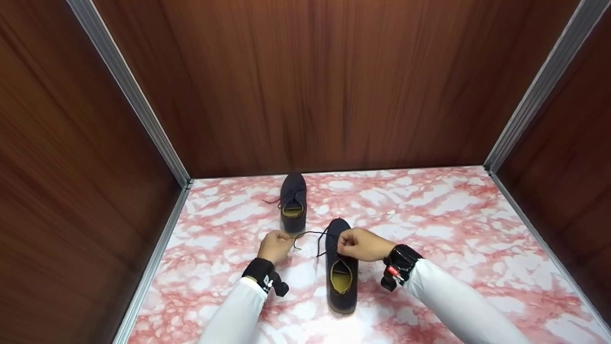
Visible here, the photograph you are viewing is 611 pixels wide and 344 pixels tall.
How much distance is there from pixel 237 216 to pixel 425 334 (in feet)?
2.03

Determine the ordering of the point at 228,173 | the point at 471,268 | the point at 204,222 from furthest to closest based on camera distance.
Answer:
the point at 228,173 > the point at 204,222 > the point at 471,268

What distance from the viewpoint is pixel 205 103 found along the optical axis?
797mm

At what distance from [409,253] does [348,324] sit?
9.55 inches

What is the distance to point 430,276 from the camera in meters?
0.47

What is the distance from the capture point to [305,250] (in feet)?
2.45

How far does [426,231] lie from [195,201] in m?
0.79

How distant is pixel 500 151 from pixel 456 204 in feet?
0.92

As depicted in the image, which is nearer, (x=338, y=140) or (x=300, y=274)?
(x=300, y=274)

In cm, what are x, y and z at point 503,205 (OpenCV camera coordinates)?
(65.2, 10.0, 80.8)

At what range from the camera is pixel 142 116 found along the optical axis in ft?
2.59

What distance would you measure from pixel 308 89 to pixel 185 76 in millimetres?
364

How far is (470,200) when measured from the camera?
0.83 meters

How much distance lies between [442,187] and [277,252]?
623 mm

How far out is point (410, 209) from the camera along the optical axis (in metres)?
0.82

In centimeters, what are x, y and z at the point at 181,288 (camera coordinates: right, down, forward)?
(-33.0, 31.6, 69.7)

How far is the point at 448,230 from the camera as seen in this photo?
0.76 metres

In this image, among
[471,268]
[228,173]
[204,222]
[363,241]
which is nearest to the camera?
[363,241]

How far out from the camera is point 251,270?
1.882 feet

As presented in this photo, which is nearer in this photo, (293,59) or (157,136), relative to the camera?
(293,59)

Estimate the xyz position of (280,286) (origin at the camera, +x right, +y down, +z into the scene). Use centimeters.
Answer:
(-4.9, 26.6, 59.4)

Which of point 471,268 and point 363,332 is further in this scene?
point 471,268

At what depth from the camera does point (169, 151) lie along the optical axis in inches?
35.90
